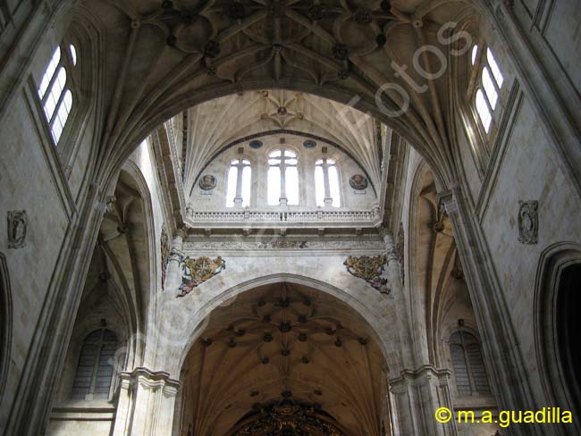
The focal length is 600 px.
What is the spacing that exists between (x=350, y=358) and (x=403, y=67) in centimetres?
1354

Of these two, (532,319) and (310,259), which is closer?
(532,319)

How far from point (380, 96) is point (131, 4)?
604 centimetres

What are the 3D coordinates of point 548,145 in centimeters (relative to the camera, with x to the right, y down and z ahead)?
(361, -102, 834)

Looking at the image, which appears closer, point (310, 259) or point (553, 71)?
point (553, 71)

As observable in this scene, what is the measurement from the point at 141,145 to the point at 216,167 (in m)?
7.63

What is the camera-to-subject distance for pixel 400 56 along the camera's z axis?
45.9ft

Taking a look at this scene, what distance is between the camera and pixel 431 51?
44.3 feet

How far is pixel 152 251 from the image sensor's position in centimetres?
1759

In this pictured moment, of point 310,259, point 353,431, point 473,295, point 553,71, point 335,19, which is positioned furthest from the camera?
point 353,431

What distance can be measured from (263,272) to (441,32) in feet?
32.0

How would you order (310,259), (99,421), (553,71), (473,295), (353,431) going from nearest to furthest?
(553,71), (473,295), (99,421), (310,259), (353,431)

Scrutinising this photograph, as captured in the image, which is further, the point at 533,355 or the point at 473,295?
the point at 473,295

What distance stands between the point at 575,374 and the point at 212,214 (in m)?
14.4

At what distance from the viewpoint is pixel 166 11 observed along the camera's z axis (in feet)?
43.4

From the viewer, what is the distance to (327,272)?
19641mm

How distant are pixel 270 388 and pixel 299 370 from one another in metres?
1.89

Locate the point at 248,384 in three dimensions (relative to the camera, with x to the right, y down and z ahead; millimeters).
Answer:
(-1830, 7186, 25688)

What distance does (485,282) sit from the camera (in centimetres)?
1080

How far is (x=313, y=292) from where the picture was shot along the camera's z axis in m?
19.8

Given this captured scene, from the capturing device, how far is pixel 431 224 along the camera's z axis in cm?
1742

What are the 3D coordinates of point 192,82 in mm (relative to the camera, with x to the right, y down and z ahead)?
(-2397, -3316, 14594)

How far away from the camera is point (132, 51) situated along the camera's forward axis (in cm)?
1354
